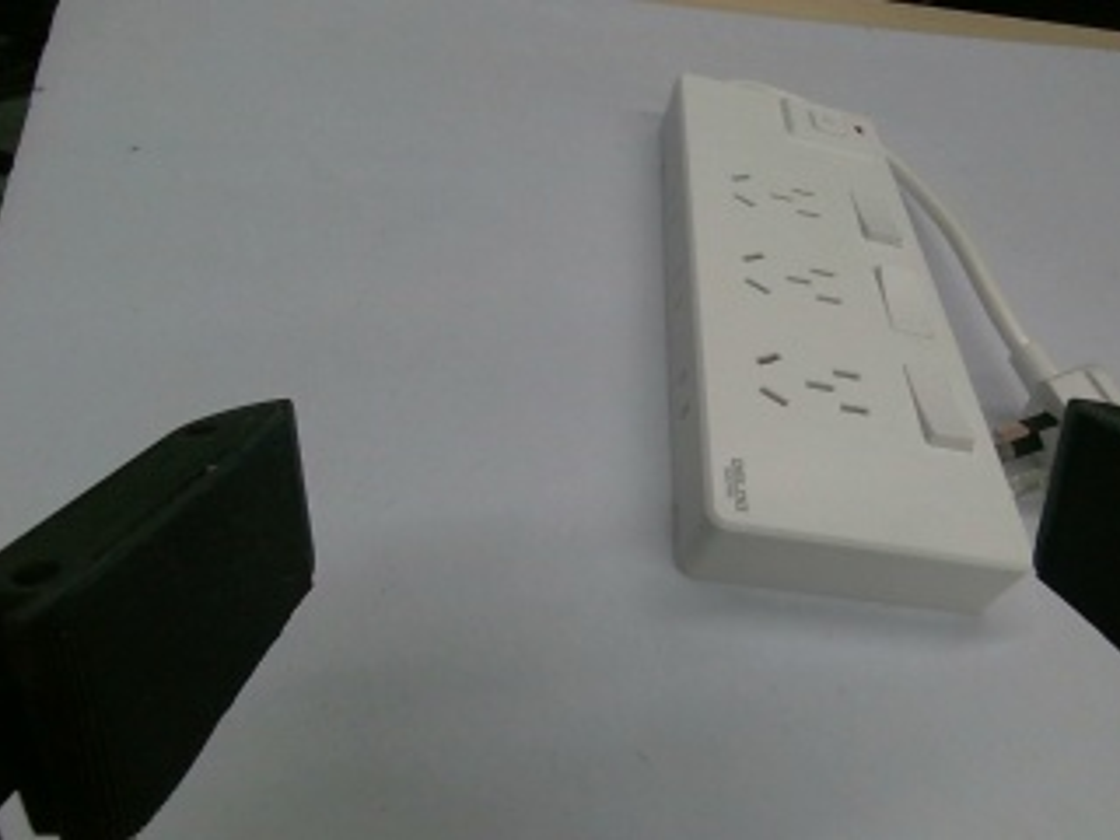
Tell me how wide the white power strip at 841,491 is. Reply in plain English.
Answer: For the white power strip at 841,491, the width is 9.0 cm.
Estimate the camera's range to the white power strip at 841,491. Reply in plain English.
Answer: The camera sees the white power strip at 841,491 at a depth of 18.7 cm.
